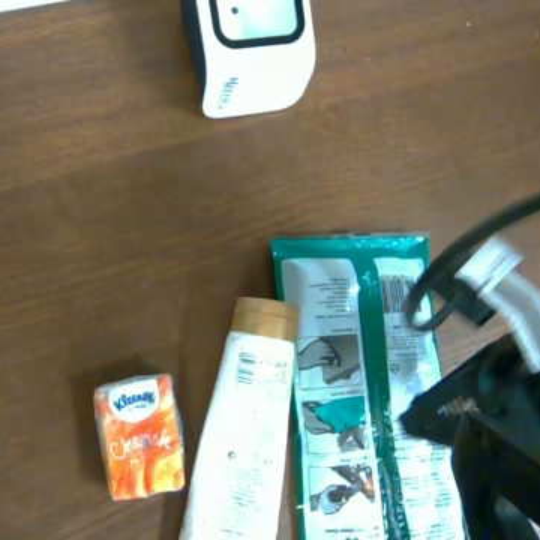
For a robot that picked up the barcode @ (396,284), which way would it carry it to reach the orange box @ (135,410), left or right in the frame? left
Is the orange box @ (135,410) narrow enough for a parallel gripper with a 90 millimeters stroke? yep
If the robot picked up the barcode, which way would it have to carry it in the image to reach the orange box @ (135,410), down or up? down
